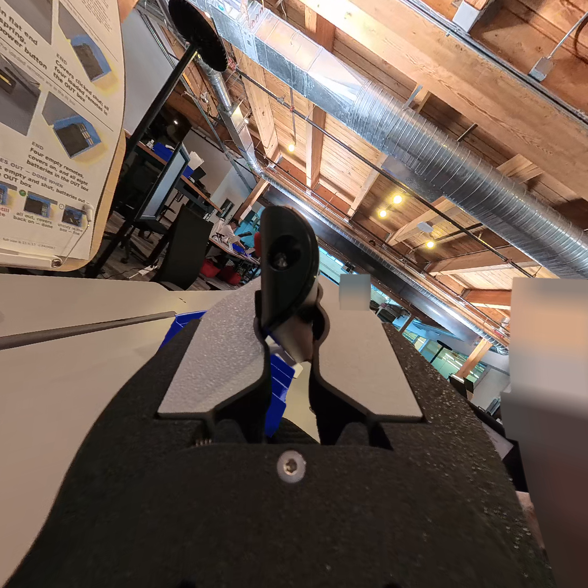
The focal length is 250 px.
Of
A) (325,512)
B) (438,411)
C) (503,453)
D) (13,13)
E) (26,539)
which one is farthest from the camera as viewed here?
(503,453)

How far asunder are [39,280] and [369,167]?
4.99 metres

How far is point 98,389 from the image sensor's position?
36.2 centimetres

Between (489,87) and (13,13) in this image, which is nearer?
(13,13)

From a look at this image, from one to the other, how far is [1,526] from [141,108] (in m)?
6.34

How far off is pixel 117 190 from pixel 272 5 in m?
2.75

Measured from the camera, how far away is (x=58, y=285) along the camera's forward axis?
0.51m

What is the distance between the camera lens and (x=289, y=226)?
8.0 cm

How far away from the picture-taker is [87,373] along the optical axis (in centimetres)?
37.1

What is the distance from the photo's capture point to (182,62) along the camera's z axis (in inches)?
62.73

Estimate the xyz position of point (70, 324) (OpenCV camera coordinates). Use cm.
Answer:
(-39.5, 5.4, 43.7)

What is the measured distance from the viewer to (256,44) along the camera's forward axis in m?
2.38

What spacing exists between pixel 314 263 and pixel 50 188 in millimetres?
378

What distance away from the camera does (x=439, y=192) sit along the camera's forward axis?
99.46 inches

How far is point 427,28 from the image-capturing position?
1.80 metres

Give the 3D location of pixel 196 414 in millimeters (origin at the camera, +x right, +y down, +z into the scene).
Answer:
(-25, 30, 62)

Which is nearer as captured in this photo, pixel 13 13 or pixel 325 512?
pixel 325 512
